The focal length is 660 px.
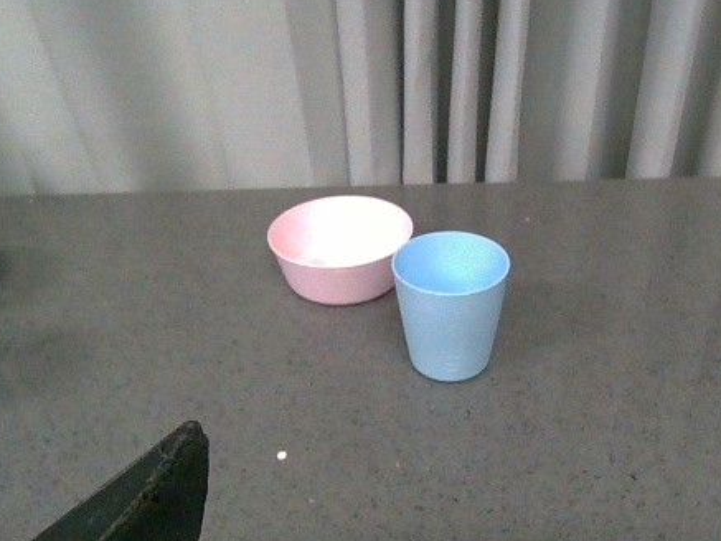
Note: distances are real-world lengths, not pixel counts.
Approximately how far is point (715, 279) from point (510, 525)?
315mm

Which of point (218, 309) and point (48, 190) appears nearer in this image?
point (218, 309)

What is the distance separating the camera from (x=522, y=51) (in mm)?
627

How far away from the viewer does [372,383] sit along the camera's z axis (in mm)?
450

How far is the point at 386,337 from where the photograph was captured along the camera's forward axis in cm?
49.4

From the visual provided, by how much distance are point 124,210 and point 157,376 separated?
0.286 m

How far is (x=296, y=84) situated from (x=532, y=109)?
0.244 meters

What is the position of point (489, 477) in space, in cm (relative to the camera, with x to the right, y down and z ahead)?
(7.5, 12.1, 37.4)

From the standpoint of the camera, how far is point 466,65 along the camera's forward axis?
64.3 cm

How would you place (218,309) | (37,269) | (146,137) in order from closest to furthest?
(218,309) < (37,269) < (146,137)

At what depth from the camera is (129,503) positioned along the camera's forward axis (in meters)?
0.080

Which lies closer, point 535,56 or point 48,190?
point 535,56

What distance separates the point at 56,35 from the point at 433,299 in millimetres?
492

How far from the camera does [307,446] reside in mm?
406

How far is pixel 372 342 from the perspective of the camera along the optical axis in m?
0.490

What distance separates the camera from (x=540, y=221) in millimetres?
633

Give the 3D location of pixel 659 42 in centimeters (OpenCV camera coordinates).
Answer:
(29.6, -22.7, 63.1)

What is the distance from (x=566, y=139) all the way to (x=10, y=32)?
568 millimetres

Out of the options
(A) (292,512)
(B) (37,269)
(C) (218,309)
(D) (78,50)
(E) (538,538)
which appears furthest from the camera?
(D) (78,50)

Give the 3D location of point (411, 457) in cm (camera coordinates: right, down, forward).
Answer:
(3.1, 11.3, 39.1)

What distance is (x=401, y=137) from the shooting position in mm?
708

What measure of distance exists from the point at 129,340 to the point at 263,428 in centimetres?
15.3

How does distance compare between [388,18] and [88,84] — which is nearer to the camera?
[388,18]
